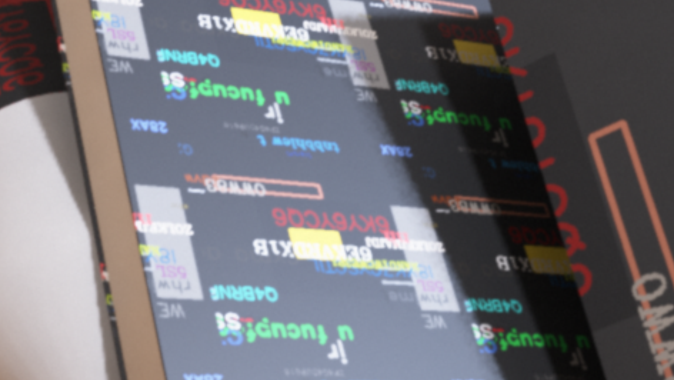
Q1. How far are point column 224, row 227 and the book located at column 293, row 119 from each other?
A1. 5.3 centimetres

Q2. How far are point column 197, row 155 and point column 97, row 260 from each other?
A2. 4.2 centimetres

Q3. How far are point column 593, row 66 and point column 92, row 375 from each other?
A3. 17.0 centimetres

Q4. How far are point column 443, row 330 and point column 197, row 346 from each other?
A4. 8.0 centimetres

Q5. So how far away from us is the book located at column 293, row 119 in this picture?
A5. 53.3 centimetres

Q6. Tell me the distance from the viewpoint to point column 443, row 330.
A6. 50.9 centimetres

Q7. Please report the distance between the lens and point column 593, row 66.
A7. 51.6 centimetres

